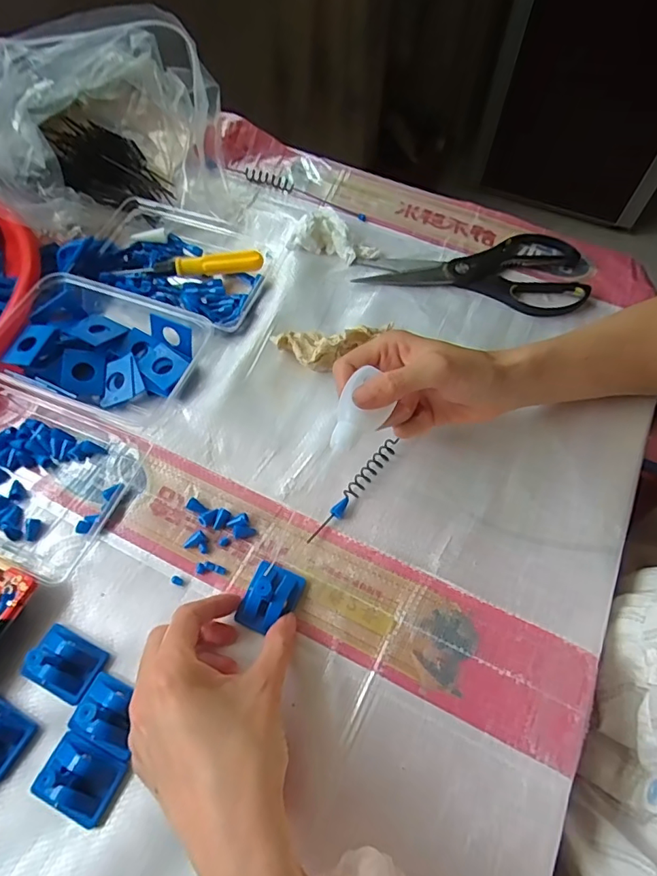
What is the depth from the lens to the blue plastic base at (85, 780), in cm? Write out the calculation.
Edge pixels: (46, 762), (114, 802)
Actual size parallel to the image plane ~ 4.5 cm
Size in the image = sqrt((114 - 46)**2 + (802 - 762)**2) = 79 px
Focal length ~ 500 px
Distance = focal length * actual size / size in the image = 500 * 4.5 / 79 = 28.5 cm
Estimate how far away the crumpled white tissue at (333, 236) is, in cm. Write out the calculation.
Edge pixels: (295, 227), (379, 254)
Actual size parallel to the image plane ~ 8.8 cm
Size in the image = sqrt((379 - 295)**2 + (254 - 227)**2) = 88 px
Distance = focal length * actual size / size in the image = 500 * 8.8 / 88 = 50.0 cm
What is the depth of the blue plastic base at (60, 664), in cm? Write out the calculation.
Edge pixels: (29, 651), (89, 687)
Actual size parallel to the image plane ~ 4.4 cm
Size in the image = sqrt((89 - 29)**2 + (687 - 651)**2) = 70 px
Distance = focal length * actual size / size in the image = 500 * 4.4 / 70 = 31.4 cm
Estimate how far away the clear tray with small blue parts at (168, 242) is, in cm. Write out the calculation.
Edge pixels: (108, 228), (261, 292)
Actual size parallel to the image plane ~ 15.8 cm
Size in the image = sqrt((261 - 108)**2 + (292 - 228)**2) = 166 px
Distance = focal length * actual size / size in the image = 500 * 15.8 / 166 = 47.6 cm
